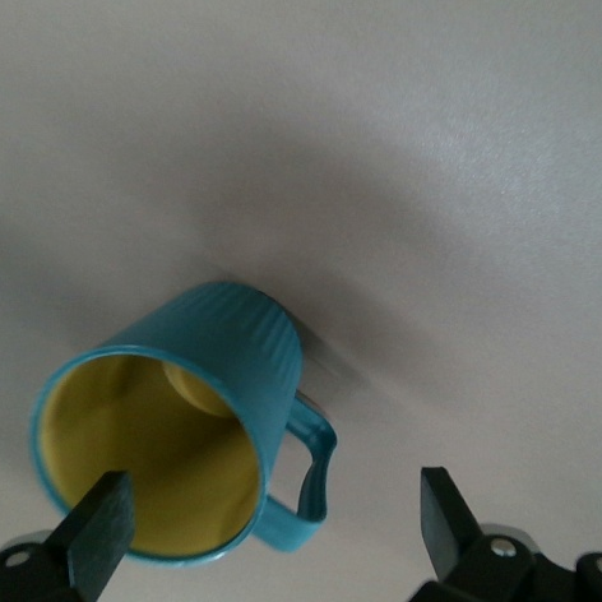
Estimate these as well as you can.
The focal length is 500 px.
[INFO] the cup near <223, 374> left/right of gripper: left
